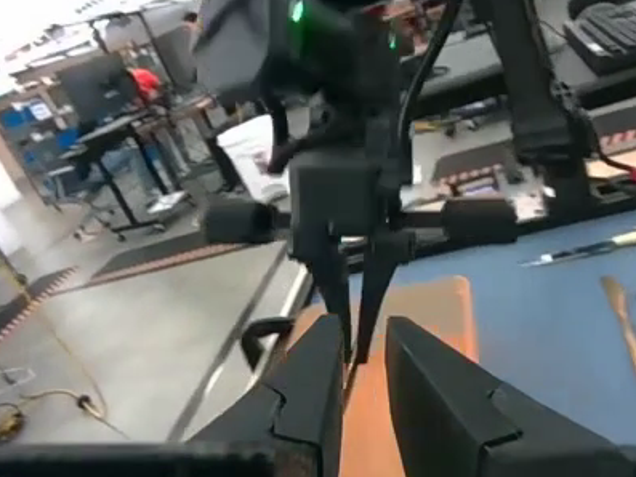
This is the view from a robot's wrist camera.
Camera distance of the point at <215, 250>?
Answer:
3.66 m
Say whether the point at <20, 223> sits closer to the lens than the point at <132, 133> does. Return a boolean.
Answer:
false
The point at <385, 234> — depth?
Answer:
0.30 m
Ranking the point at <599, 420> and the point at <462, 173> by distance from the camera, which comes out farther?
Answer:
the point at <462, 173>
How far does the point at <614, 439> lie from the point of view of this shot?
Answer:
0.38 m
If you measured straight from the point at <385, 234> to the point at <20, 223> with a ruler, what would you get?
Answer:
5.94 m
